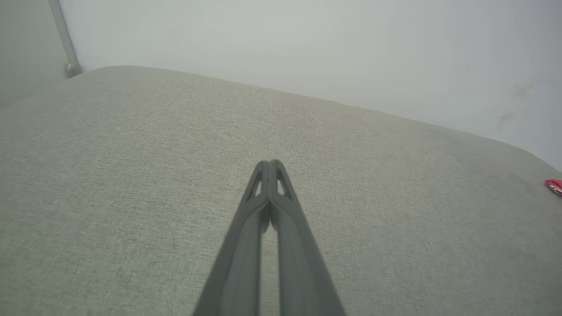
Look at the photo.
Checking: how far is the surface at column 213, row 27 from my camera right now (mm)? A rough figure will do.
In camera coordinates, the surface at column 213, row 27 has a depth of 585 millimeters.
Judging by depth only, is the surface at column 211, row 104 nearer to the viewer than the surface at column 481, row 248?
nope
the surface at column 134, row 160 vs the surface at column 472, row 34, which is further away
In terms of distance to the camera, between the surface at column 134, row 160 and the surface at column 472, row 34 the larger belongs to the surface at column 472, row 34.
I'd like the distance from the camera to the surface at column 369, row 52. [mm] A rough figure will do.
From the lens, the surface at column 369, row 52 is about 592 millimeters away.
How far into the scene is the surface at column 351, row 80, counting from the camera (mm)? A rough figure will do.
The depth of the surface at column 351, row 80 is 643 millimeters.
